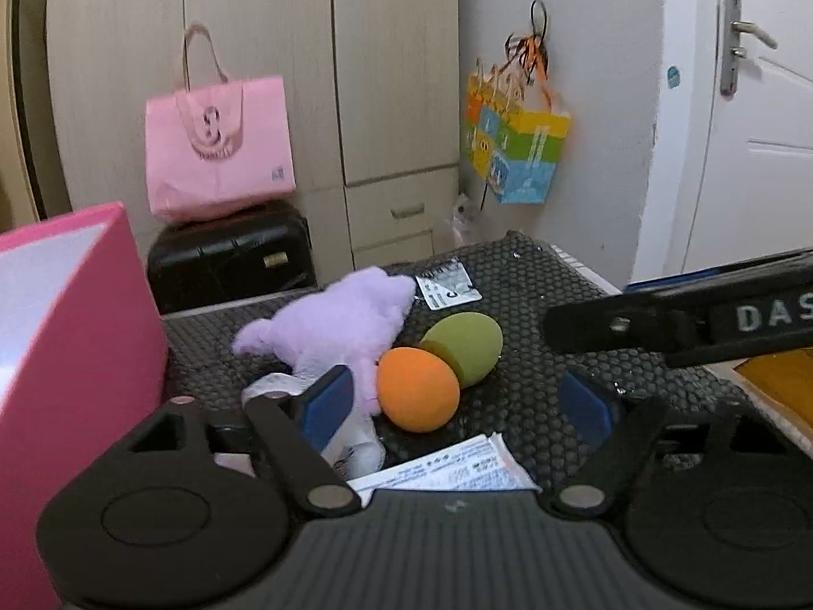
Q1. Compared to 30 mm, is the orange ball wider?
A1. yes

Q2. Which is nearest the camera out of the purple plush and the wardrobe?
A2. the purple plush

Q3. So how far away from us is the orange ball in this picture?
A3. 200 mm

